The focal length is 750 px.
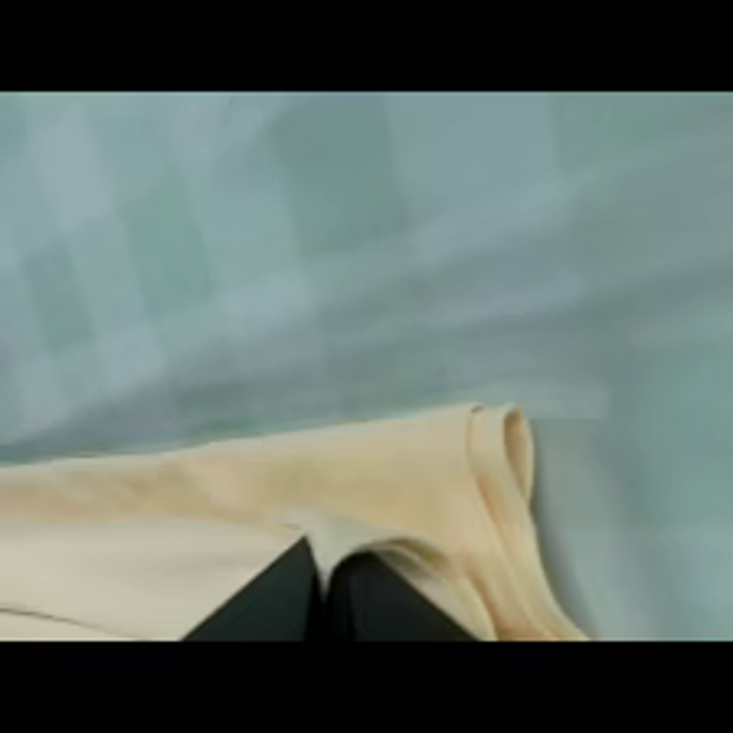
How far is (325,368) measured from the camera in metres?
0.229

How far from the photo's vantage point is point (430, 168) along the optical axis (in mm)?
187

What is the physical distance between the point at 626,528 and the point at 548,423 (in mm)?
30

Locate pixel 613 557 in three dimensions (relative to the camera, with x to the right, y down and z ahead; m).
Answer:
(0.072, 0.037, 0.183)

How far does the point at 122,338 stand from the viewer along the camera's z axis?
0.297m

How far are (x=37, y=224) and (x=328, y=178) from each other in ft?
0.529

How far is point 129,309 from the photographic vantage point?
0.288 m

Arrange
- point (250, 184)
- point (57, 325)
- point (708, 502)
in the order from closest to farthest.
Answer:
point (708, 502) → point (250, 184) → point (57, 325)

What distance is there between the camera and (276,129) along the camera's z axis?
0.217 metres

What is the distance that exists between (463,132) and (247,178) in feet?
0.250

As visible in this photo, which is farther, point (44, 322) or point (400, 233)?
point (44, 322)

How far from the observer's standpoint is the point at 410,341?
205 mm

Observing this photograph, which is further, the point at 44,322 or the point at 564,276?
the point at 44,322

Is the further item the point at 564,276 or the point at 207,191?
the point at 207,191

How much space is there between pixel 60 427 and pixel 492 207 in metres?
0.240

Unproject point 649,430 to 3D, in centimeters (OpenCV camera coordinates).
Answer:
(7.4, 0.5, 16.8)

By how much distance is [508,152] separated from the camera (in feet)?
0.567

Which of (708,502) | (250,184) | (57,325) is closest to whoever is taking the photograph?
(708,502)

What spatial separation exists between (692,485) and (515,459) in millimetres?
41

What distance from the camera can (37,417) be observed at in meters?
0.358

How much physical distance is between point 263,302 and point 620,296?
11.2cm

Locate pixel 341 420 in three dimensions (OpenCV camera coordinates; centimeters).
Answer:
(0.7, 0.4, 23.0)

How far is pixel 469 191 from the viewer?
0.596 feet
